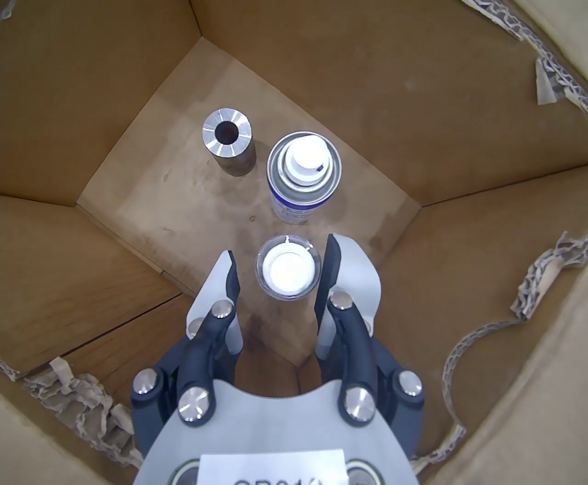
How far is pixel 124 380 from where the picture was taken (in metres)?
0.10

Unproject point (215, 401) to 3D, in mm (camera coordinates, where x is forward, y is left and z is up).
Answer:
(62, 21, -44)

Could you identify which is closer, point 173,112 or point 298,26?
point 298,26

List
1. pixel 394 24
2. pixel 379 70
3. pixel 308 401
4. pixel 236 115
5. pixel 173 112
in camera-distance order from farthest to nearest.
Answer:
pixel 173 112 → pixel 236 115 → pixel 379 70 → pixel 394 24 → pixel 308 401

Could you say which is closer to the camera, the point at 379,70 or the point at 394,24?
the point at 394,24

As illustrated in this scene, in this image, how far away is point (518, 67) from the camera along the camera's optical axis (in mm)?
83

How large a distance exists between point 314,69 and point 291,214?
0.12 m

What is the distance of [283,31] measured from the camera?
149 millimetres

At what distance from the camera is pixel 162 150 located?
0.22 metres

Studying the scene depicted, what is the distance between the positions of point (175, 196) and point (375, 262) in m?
0.22

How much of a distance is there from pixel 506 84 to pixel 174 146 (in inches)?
10.00

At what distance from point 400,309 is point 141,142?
0.28 m

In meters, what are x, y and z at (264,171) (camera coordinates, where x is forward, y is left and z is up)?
(0.225, 0.027, 0.073)

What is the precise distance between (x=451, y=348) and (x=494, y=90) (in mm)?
129

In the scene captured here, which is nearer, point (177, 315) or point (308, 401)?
point (308, 401)

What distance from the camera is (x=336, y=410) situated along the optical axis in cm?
6.0

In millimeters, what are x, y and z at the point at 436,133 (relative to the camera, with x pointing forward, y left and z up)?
(143, -98, 74)

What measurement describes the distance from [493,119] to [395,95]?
2.27 inches

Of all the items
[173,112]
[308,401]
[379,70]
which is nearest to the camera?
[308,401]

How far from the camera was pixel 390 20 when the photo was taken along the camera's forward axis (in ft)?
0.34

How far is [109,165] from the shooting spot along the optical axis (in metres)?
0.22

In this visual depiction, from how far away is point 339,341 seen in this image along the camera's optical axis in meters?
0.08

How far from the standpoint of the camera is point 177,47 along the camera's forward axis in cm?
20.4
